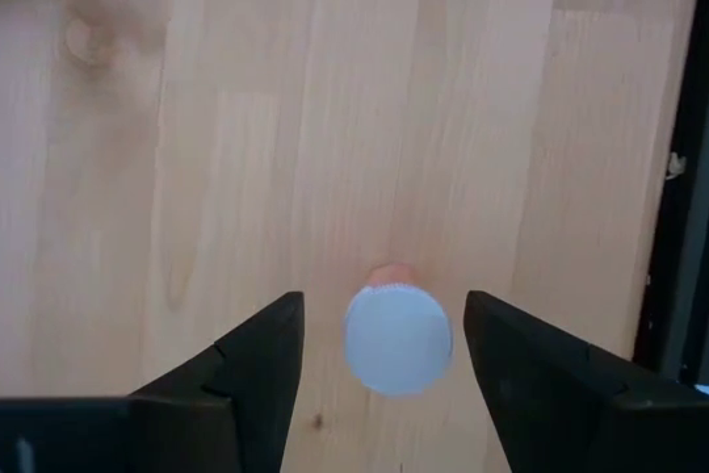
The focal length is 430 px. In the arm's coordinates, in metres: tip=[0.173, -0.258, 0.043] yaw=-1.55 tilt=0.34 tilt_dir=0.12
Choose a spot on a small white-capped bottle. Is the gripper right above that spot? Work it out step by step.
Small white-capped bottle: pixel (398, 338)
Spot straight below the gripper: (382, 314)
Offset right in the picture ≈ 0.003 m
Offset up in the picture ≈ -0.004 m
Picture right, in the arm's axes = (cos(yaw), sin(yaw)) = (cos(-1.55), sin(-1.55)) = (0.021, -1.000)
Picture up, in the arm's axes = (-sin(yaw), cos(yaw)) = (1.000, 0.021)
Move = offset right × picture right + offset up × picture up = 0.003 × (0.021, -1.000) + (-0.004) × (1.000, 0.021) = (-0.004, -0.003) m
New position = tip + move = (0.173, -0.258) + (-0.004, -0.003) = (0.169, -0.261) m
Length of the move = √((-0.004)² + (-0.003)²) = 0.005 m
Lined up (within 0.02 m)? 0.005 < 0.02, so yes
